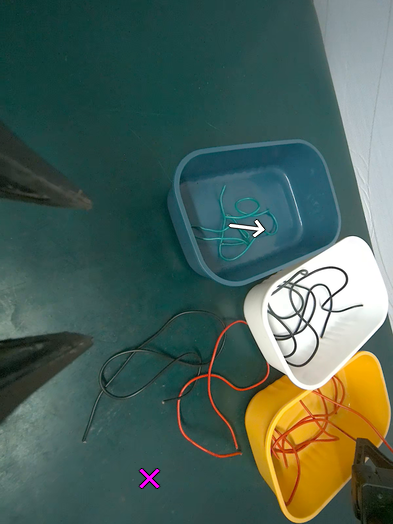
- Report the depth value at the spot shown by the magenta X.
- 26.7 centimeters
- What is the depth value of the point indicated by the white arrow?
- 35.9 centimeters
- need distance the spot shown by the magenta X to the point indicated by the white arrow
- 37.1 centimeters
